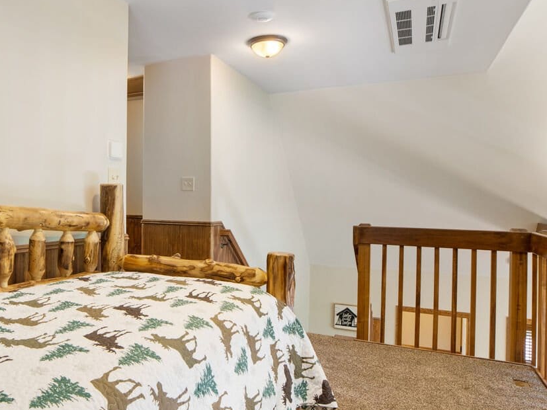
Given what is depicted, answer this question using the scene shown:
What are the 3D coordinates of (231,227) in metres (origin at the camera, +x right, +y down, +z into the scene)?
(-0.41, 0.20, 4.06)

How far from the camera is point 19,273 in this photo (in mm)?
1931

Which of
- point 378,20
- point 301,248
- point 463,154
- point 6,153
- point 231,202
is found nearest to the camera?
point 6,153

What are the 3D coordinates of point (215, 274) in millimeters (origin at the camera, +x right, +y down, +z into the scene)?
(-287, 330, 2144)

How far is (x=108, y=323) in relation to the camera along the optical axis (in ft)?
4.30

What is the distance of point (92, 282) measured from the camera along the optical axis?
1.95m

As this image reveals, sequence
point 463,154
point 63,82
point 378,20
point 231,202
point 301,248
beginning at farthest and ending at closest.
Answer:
point 301,248, point 463,154, point 231,202, point 378,20, point 63,82

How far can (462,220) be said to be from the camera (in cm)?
576

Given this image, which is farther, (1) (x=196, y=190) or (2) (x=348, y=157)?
(2) (x=348, y=157)

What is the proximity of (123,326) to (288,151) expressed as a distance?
430 cm

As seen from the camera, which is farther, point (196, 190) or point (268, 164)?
point (268, 164)

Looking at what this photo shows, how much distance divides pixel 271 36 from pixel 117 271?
1.99 metres

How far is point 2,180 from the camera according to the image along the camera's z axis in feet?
5.94

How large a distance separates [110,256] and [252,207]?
90.9 inches

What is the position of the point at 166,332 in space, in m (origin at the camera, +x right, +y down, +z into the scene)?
(-0.31, 0.37, 1.28)

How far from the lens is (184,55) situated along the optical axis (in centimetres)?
364

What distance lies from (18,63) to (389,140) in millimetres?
3950

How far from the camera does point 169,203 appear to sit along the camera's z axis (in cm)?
377

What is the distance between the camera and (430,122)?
15.9ft

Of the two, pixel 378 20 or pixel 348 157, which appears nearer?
pixel 378 20

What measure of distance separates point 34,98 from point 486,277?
5743mm

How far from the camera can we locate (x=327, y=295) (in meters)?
6.51

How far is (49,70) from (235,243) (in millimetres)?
2361
